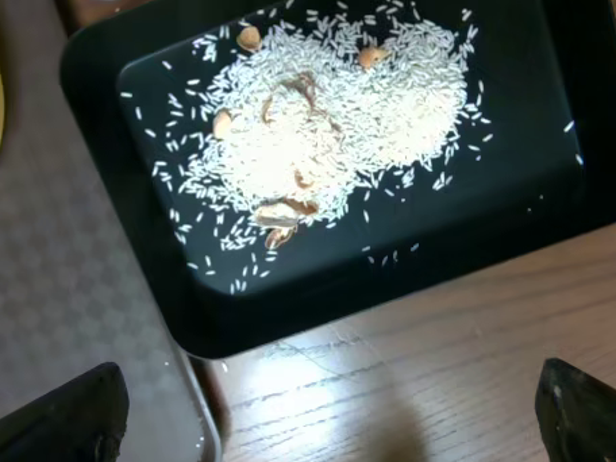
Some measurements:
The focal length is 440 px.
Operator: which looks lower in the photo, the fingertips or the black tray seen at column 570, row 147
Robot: The fingertips are lower in the photo.
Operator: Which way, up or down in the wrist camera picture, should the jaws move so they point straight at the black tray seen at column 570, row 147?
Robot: Go up to aim at the black tray seen at column 570, row 147.
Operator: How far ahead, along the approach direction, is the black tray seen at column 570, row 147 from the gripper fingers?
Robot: The black tray seen at column 570, row 147 is 18.9 cm ahead.
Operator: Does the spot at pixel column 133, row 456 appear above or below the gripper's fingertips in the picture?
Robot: In the picture, the spot at pixel column 133, row 456 is below the gripper's fingertips.
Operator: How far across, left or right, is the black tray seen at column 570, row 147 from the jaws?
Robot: Should be 14.7 cm right.
